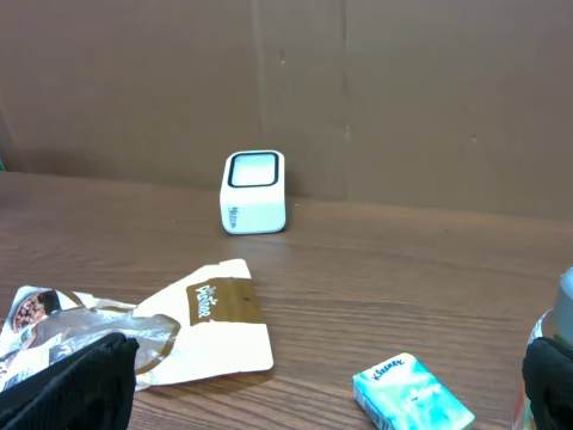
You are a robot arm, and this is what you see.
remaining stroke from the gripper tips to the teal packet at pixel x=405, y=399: 11.7 centimetres
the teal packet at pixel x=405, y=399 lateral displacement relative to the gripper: 4.5 centimetres to the right
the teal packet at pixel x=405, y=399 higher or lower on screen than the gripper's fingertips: Lower
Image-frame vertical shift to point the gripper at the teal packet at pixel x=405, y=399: Down
